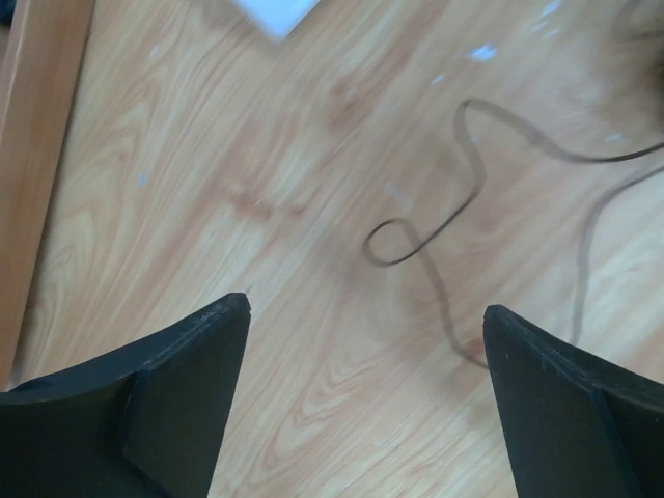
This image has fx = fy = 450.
### Give me the range from the camera to pixel 82,329. (Unit: cm) Answer in a sentence.
Pixel 82,329 sits about 34.6 centimetres away.

### Pixel 388,126: less than 60 centimetres from camera? True or false?
True.

### Calculate the distance from pixel 256,258 to pixel 162,119. (Unit: cm) Tell me briefly.
Looks like 11.1 centimetres.

### For pixel 404,31 and pixel 162,119, which is farther from the camera? Answer in a sentence.
Pixel 162,119 is the farther one.

### What distance separates pixel 256,258 from the camera? (Unit: cm) Tell me briefly.
About 30.1 centimetres.

### Find the distance between pixel 478,343 and the camera. (Unit: cm) Answer in a sentence.
That's 27.0 centimetres.

### Quick one: depth of pixel 364,212? (Unit: cm) Tell me briefly.
Approximately 27.8 centimetres.

### how far is it pixel 404,31 to pixel 364,212
(Unit: cm) Answer in a sentence.
It's about 10.7 centimetres.

